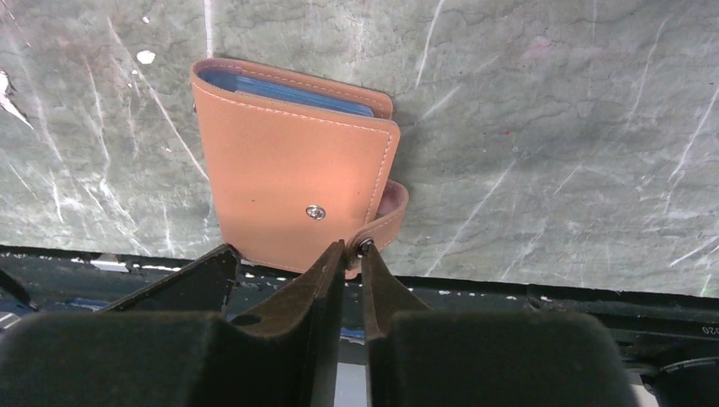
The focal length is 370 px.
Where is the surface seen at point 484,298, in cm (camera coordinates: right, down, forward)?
(7.0, 5.7, 21.7)

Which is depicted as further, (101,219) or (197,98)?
(101,219)

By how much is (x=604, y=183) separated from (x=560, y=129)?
0.114 feet

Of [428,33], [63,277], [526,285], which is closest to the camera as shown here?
[428,33]

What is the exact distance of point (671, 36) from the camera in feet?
0.359

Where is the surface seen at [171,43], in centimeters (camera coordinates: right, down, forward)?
(-7.3, -5.9, 13.7)

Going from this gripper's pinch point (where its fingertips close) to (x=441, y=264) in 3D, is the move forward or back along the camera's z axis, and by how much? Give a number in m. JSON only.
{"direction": "forward", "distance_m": 0.054}

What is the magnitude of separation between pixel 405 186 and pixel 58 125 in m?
0.170

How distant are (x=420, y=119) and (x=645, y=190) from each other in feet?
0.318

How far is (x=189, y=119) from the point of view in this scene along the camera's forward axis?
161mm

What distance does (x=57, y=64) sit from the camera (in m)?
0.151

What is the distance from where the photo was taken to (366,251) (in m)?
0.129

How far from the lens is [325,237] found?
0.173 metres

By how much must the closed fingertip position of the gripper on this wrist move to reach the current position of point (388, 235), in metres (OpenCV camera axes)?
(0.015, -0.004, 0.007)

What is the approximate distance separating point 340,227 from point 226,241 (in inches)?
2.62

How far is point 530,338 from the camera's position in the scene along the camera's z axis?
32mm

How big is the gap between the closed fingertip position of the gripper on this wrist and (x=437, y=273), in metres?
0.079

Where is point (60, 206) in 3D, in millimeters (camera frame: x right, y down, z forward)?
(-188, 3, 224)

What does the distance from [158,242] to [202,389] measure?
239 millimetres

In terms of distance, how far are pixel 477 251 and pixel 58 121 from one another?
0.216 meters

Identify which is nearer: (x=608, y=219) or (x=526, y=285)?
(x=608, y=219)

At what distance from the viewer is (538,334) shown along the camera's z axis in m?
0.032

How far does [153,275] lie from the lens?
0.263m

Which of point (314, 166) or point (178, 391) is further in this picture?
point (314, 166)

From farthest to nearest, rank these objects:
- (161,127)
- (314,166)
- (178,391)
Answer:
1. (161,127)
2. (314,166)
3. (178,391)

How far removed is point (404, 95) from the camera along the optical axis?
0.137m

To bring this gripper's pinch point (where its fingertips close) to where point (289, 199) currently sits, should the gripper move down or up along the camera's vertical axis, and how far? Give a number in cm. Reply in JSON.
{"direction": "up", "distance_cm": 2.0}
